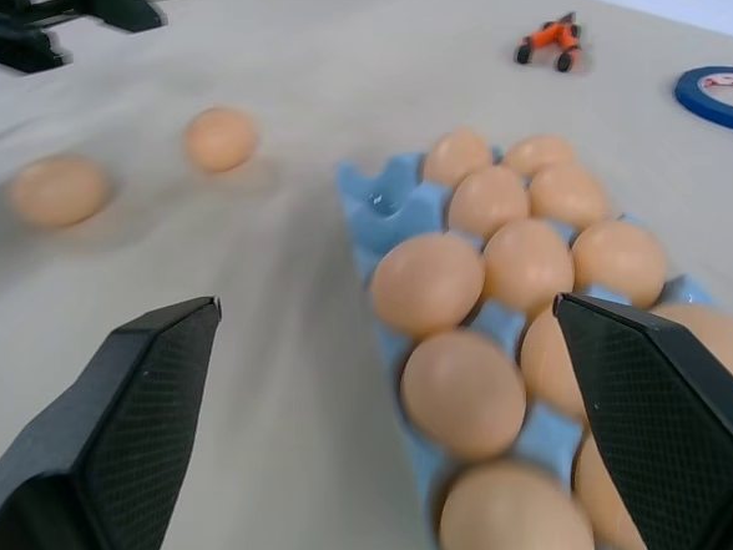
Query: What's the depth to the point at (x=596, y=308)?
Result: 8.9 centimetres.
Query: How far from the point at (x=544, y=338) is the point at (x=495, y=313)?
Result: 2.3 centimetres.
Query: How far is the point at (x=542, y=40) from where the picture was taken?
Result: 49.0 centimetres.
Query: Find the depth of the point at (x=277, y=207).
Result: 31.4 centimetres.
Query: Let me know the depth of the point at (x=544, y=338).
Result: 18.1 centimetres.
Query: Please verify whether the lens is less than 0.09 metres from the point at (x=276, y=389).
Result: Nope.
